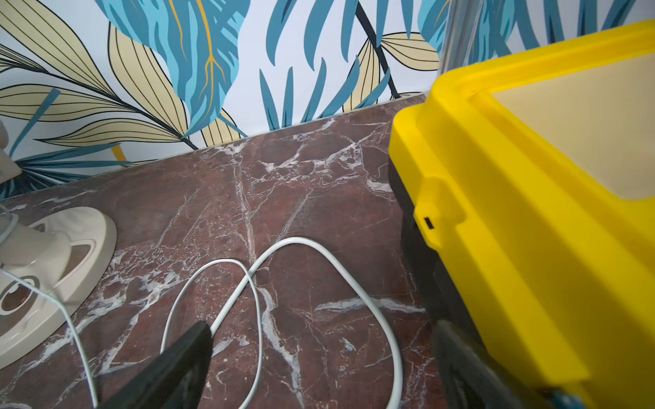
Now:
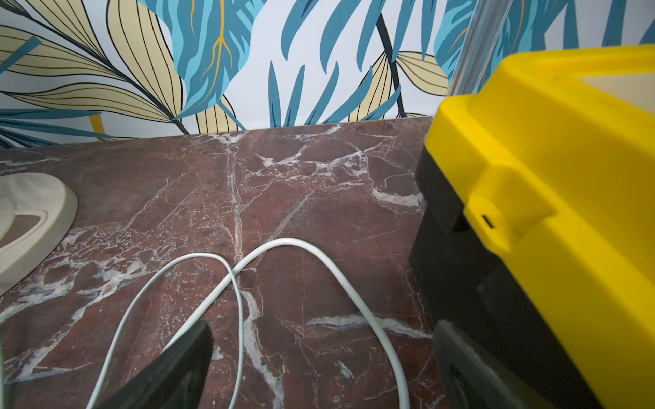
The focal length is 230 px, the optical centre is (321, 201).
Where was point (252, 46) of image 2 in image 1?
[240, 58]
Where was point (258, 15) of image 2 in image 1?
[240, 29]
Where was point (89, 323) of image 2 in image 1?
[143, 326]
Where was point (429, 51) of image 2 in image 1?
[413, 29]
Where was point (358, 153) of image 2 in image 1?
[352, 146]
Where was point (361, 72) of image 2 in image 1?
[348, 62]
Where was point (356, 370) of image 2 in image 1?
[357, 344]
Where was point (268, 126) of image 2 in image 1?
[267, 129]
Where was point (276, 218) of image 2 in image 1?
[282, 220]
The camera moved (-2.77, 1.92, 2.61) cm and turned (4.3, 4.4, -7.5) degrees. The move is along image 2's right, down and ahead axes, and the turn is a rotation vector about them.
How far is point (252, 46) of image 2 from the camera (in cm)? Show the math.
Same point in image 1: (240, 58)
Lens distortion: small, but non-square pixels can throw off triangulation
Depth ≈ 37.5 cm
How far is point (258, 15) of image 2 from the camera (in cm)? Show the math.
Same point in image 1: (240, 29)
Lens distortion: small, but non-square pixels can throw off triangulation
Depth ≈ 35.1 cm
